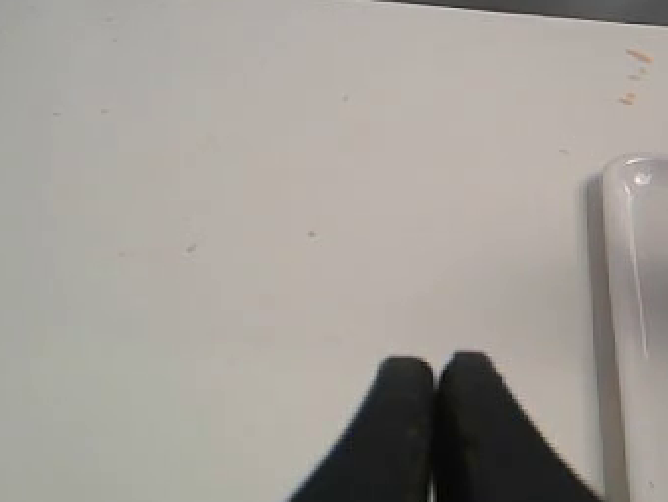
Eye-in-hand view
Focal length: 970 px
What's the depth of point x=410, y=400 in this frame? Answer: 112 millimeters
Which of point x=325, y=299 and point x=629, y=107 is at the greater distance from the camera? Answer: Point x=629, y=107
farther from camera: point x=226, y=410 than point x=412, y=34? Return a boolean. Answer: False
Need depth of point x=338, y=467 from the camera. Answer: 95 millimeters
What is the depth value of point x=621, y=180? Answer: 476 millimeters
